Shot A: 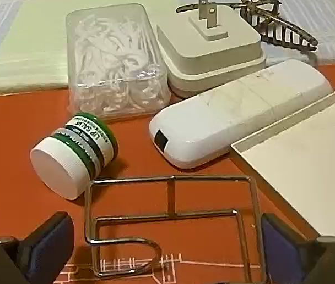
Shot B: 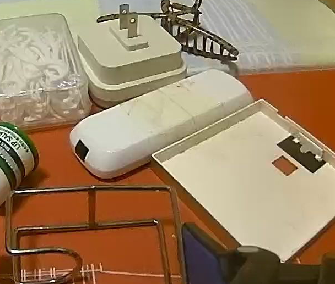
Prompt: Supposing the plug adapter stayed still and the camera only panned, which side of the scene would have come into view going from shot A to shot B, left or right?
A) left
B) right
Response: B

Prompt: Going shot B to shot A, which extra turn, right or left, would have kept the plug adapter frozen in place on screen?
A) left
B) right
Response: B

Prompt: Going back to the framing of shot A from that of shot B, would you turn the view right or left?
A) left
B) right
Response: A

